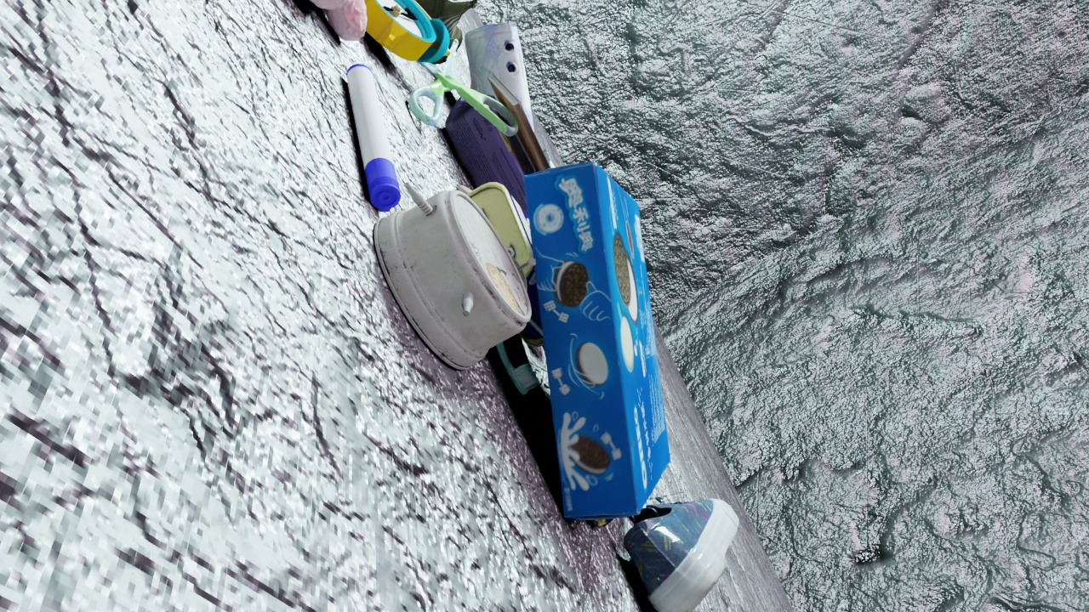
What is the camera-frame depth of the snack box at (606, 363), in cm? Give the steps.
Opposite edges: (577, 163), (620, 516)
True size across the line of sight ≈ 27.6 cm
Size in pixels = √((620 − 577)² + (516 − 163)²) = 356 px
Focal length ≈ 780 px
Distance from the camera = focal length × true size ÷ size in pixels = 780 × 27.6 ÷ 356 = 60.5 cm
